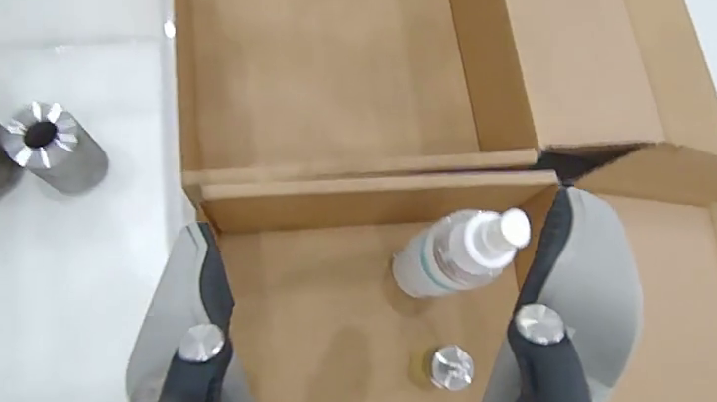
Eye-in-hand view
The short steel cylinder located at [48, 144] width?
=> Best guess: 1.5 in.
Can you tell how far the short steel cylinder located at [48, 144] is from the camera?
=> Its depth is about 10.5 in.
